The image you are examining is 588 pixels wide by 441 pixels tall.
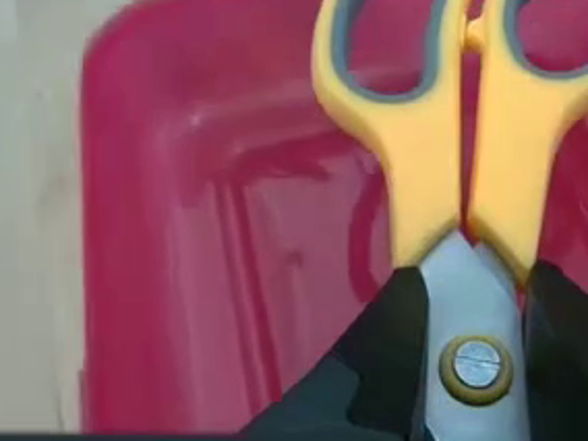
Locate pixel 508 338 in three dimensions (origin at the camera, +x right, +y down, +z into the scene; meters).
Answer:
(0.029, 0.016, 0.088)

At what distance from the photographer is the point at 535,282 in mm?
91

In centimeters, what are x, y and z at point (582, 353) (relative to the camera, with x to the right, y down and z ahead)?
(3.1, 1.5, 7.0)

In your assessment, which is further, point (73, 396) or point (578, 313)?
point (73, 396)

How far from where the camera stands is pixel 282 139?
20.6 cm

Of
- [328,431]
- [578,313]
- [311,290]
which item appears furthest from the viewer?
[311,290]

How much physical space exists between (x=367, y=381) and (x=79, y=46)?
0.224 m

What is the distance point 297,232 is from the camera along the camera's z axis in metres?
0.188

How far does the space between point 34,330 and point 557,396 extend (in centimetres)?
15.9

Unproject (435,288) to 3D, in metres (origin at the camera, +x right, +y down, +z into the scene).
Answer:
(0.020, 0.010, 0.095)

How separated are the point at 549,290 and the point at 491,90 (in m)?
0.039

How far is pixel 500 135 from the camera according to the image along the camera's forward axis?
0.107 m

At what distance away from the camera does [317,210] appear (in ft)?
0.624

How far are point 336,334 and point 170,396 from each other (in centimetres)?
4.3

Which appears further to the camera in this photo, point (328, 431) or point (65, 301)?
point (65, 301)

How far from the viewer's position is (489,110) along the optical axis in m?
0.109

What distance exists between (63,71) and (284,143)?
9.8 cm

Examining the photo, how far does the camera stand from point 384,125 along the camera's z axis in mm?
111

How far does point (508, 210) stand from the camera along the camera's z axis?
3.97 inches

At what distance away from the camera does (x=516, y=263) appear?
0.097m

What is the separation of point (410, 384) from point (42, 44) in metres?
0.236

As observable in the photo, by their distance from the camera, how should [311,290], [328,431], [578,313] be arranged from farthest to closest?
[311,290]
[578,313]
[328,431]

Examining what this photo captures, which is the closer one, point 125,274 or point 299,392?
point 299,392
